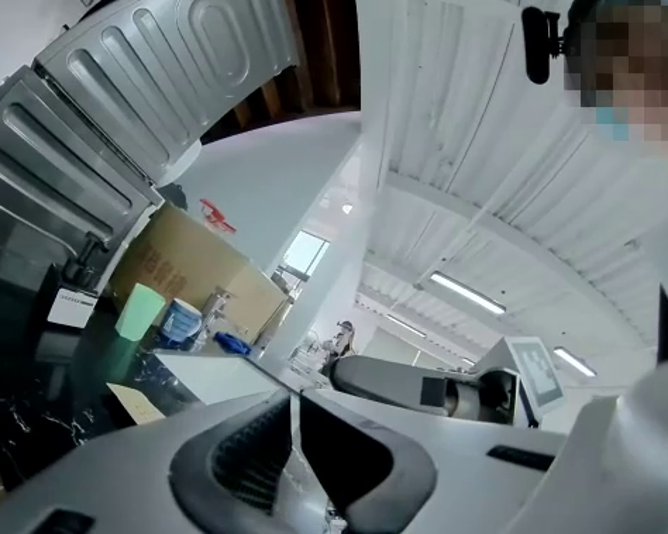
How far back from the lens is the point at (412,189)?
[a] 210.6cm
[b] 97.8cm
[a]

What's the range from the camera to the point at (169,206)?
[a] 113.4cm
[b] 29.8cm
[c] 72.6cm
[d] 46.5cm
[c]

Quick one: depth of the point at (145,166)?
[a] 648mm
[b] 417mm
[b]

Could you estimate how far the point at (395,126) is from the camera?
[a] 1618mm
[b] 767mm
[a]

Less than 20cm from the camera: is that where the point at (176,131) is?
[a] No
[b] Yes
[a]

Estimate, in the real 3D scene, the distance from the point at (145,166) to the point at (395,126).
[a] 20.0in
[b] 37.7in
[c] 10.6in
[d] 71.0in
[d]

